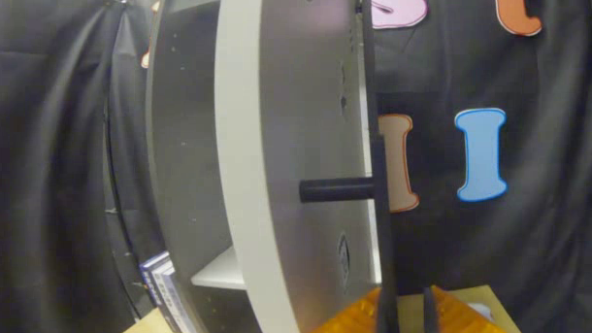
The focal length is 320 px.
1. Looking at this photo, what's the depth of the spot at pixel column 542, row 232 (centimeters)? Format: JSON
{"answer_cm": 75.5}
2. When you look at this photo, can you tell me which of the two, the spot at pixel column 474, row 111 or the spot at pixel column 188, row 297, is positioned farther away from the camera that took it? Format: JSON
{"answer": "spot at pixel column 474, row 111"}
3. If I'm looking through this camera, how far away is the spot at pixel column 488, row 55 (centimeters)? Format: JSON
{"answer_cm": 73.5}
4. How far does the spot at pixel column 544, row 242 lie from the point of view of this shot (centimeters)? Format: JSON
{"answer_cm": 75.8}
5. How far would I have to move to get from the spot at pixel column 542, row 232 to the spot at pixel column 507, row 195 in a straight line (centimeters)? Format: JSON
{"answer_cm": 19.9}
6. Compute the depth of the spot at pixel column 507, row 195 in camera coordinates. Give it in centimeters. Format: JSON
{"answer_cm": 78.9}
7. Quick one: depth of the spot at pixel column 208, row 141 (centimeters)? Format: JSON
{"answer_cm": 70.5}
